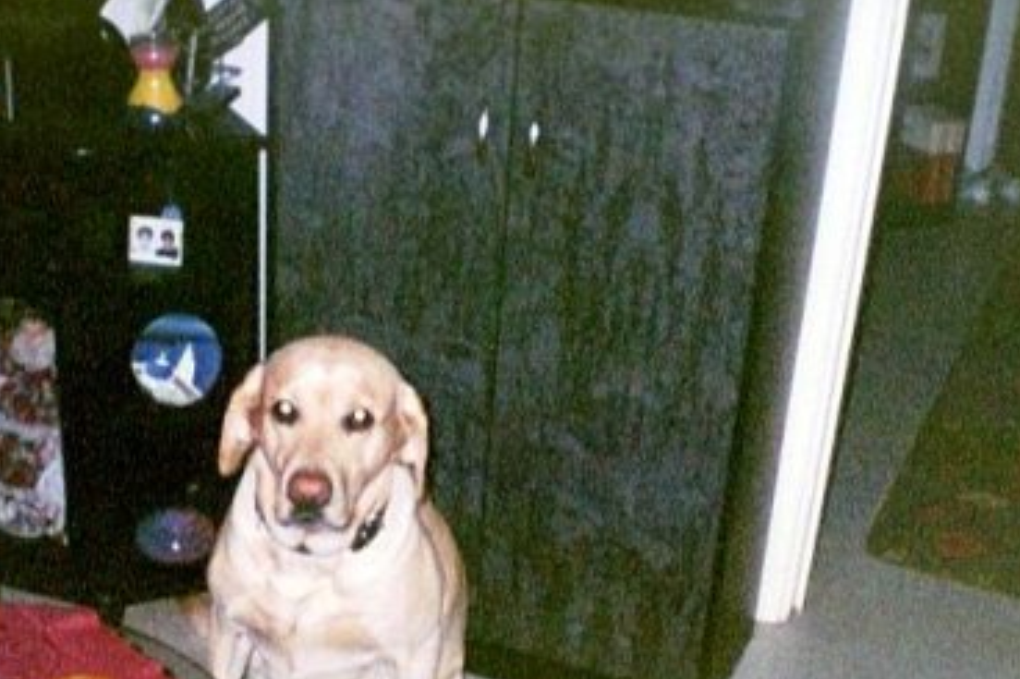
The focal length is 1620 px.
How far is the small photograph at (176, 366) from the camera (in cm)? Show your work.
Edges: (176, 313), (176, 407)
Physical span ≈ 19.4 cm
Span in the image = 407 - 313 = 94 px
Distance from the camera = focal length · physical span / span in the image = 1620 · 19.4 / 94 = 334.3 cm
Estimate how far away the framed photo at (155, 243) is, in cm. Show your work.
Edges: (170, 209), (170, 269)
Physical span ≈ 11.8 cm
Span in the image = 269 - 209 = 60 px
Distance from the camera = focal length · physical span / span in the image = 1620 · 11.8 / 60 = 318.6 cm
